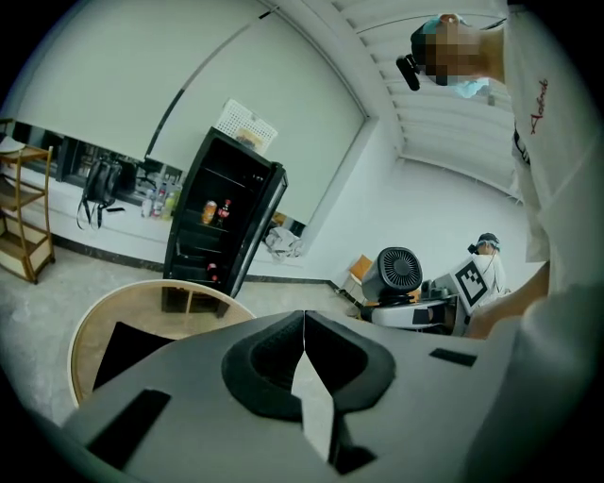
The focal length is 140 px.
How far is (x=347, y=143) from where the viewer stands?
5.397 feet

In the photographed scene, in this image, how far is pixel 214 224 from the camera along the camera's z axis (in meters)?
0.748

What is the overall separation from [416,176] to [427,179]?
20.0 cm

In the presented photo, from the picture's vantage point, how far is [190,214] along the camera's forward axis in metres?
0.631

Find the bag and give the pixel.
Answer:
[127, 351]

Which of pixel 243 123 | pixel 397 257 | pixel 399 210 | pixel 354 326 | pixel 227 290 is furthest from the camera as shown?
pixel 399 210

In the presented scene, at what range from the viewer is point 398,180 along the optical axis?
7.006ft

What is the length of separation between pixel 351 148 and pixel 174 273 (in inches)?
88.77

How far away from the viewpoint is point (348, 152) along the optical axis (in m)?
1.697

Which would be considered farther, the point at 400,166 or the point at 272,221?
the point at 400,166

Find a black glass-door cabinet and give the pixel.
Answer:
[221,222]

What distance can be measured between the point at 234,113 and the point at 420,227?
256.0 centimetres

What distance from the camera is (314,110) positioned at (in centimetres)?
118.1

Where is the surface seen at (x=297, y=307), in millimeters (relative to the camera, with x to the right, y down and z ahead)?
(-79, 748, 1484)

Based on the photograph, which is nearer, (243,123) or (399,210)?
(243,123)

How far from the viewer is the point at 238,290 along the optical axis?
1.146m

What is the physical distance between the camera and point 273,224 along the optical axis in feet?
6.107

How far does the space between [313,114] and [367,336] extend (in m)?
1.767

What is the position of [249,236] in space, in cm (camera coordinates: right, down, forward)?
(-30.0, -1.7, 74.5)
